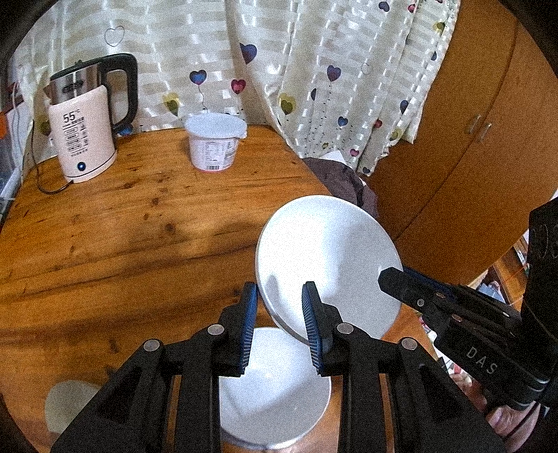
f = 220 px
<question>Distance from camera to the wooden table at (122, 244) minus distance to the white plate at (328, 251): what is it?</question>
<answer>The wooden table at (122, 244) is farther by 3.2 inches.</answer>
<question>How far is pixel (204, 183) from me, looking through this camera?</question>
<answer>Close to 14.5 inches.</answer>
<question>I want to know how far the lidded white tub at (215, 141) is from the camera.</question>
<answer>Estimated at 13.2 inches.</answer>
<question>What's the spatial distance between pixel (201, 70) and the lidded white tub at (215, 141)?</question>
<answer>Best guess: 11.9 inches.</answer>
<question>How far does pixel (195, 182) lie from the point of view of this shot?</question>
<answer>About 14.3 inches.</answer>
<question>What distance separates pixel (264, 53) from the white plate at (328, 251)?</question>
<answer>The distance is about 20.0 inches.</answer>
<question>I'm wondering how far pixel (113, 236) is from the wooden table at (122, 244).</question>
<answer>Just about 1.0 inches.</answer>
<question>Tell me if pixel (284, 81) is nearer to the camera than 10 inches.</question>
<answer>no</answer>
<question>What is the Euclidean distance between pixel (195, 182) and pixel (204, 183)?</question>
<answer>Just about 0.7 inches.</answer>
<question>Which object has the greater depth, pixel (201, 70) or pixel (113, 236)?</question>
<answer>My answer is pixel (201, 70).</answer>
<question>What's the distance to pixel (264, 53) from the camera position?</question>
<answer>15.1 inches, roughly.</answer>
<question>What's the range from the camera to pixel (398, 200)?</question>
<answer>Roughly 35.0 inches.</answer>
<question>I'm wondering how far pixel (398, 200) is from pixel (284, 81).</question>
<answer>28.4 inches</answer>
